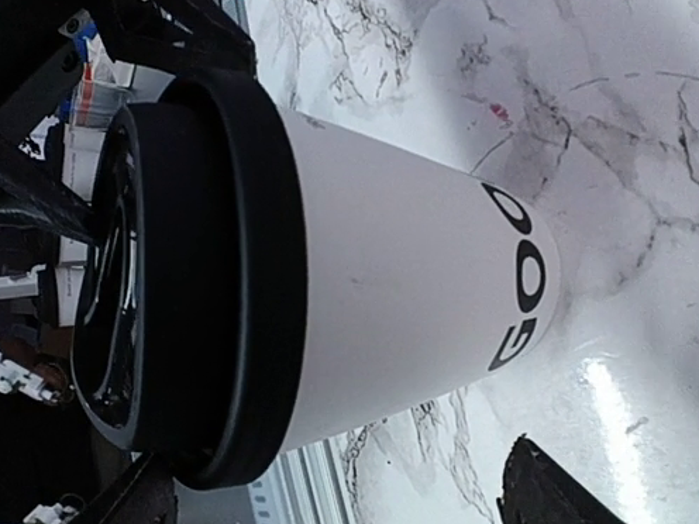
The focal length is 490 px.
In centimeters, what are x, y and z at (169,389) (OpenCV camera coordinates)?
(-2.8, 2.0, 7.0)

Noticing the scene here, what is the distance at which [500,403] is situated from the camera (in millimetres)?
158

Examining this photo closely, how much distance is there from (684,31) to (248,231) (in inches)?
5.14

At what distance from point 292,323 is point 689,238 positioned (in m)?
0.11

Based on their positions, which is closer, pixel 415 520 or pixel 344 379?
pixel 344 379

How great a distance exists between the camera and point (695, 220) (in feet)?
0.35

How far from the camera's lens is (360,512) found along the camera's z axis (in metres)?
0.22

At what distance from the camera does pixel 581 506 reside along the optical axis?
69 millimetres

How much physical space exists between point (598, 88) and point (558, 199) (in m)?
0.04

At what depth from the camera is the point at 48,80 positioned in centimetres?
13.9

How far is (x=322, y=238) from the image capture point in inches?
3.04

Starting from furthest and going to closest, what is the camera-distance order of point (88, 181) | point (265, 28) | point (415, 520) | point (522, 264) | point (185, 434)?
1. point (88, 181)
2. point (265, 28)
3. point (415, 520)
4. point (522, 264)
5. point (185, 434)

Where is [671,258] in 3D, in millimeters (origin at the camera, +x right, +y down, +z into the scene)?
(88, 0, 113)

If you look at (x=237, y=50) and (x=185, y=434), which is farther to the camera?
(x=237, y=50)

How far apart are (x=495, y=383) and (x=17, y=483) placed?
1.03 metres

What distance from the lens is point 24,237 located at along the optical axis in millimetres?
2827

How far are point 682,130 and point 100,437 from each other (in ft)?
3.37

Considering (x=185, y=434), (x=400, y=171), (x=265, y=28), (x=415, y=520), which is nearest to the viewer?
(x=185, y=434)

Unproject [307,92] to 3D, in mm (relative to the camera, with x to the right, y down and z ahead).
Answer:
(-23, -95, 262)

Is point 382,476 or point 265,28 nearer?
point 382,476

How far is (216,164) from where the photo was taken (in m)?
0.07

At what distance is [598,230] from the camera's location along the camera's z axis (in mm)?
132
